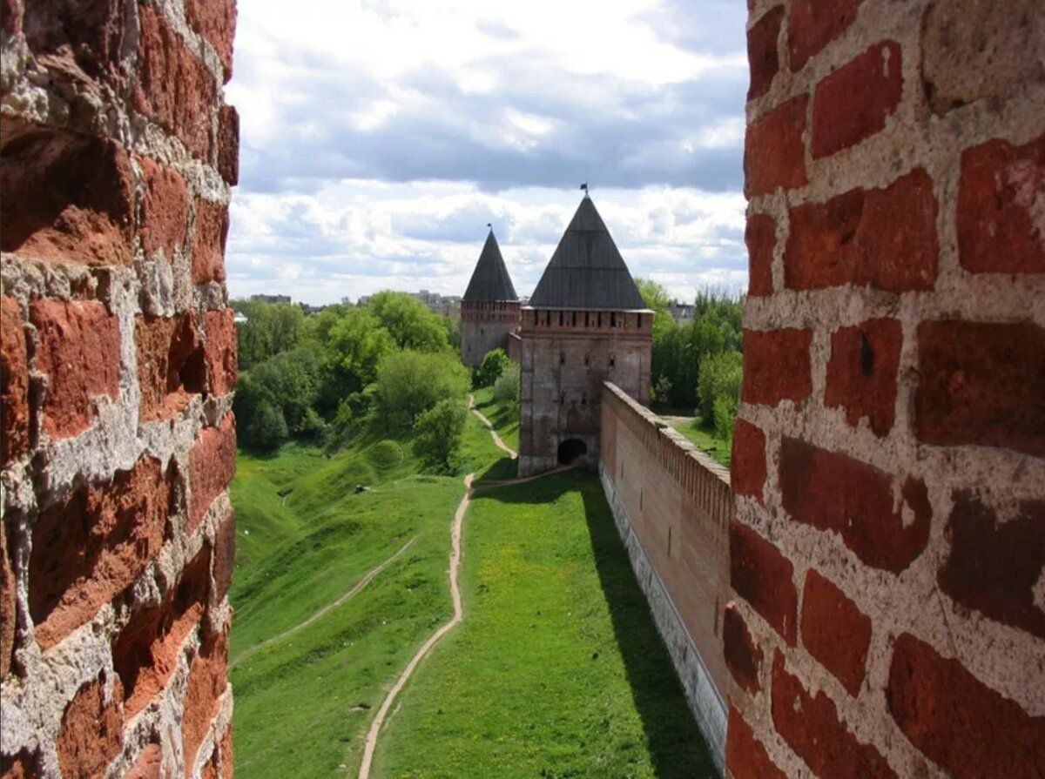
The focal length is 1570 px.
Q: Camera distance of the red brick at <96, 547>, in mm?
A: around 1105 millimetres
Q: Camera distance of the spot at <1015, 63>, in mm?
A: around 1072 millimetres
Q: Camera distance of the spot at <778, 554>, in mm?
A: around 1154 millimetres
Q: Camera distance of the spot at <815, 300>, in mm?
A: around 1136 millimetres
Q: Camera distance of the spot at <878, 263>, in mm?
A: around 1109 millimetres
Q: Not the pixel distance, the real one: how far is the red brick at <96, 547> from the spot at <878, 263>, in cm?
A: around 58.6 centimetres
